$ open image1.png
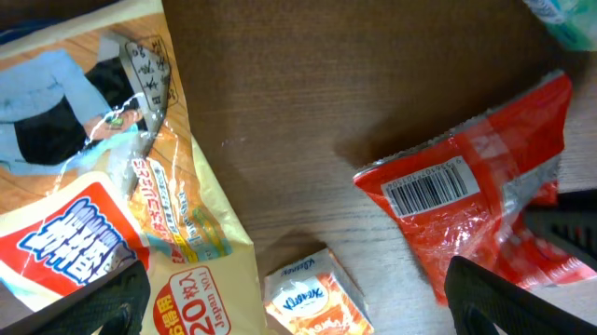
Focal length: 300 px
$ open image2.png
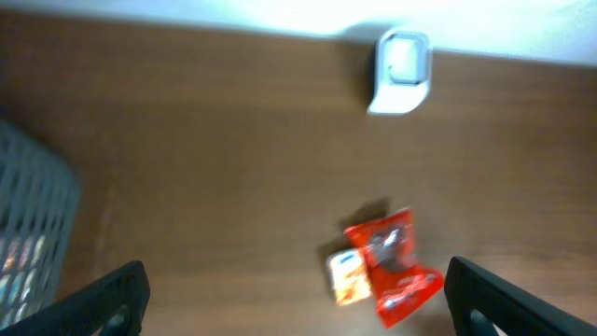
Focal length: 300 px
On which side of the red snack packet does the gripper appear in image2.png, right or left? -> Left.
